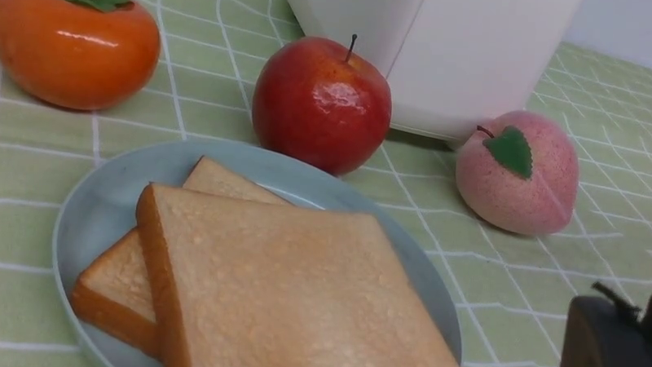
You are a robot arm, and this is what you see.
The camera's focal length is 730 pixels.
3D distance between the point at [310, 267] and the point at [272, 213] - 3.5 cm
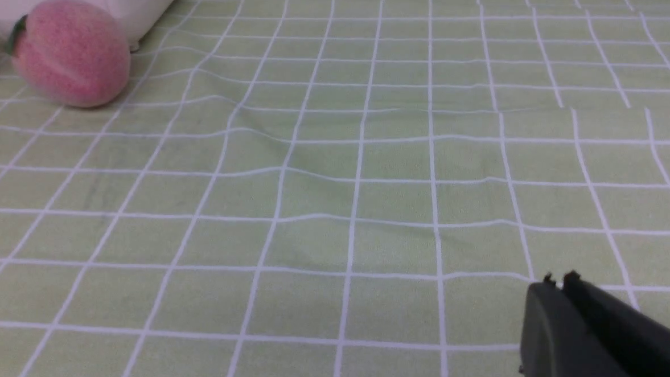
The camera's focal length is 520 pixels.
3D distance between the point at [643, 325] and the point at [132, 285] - 25.5 cm
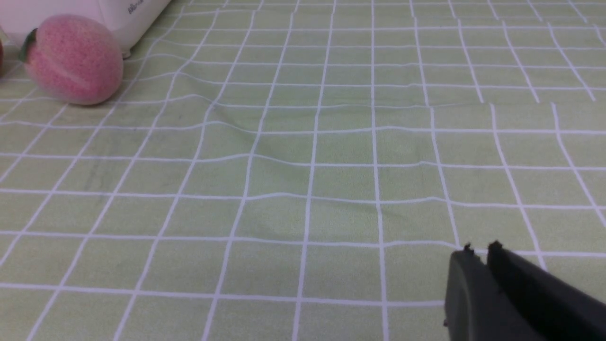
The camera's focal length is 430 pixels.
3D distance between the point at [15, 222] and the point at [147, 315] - 13.7 cm
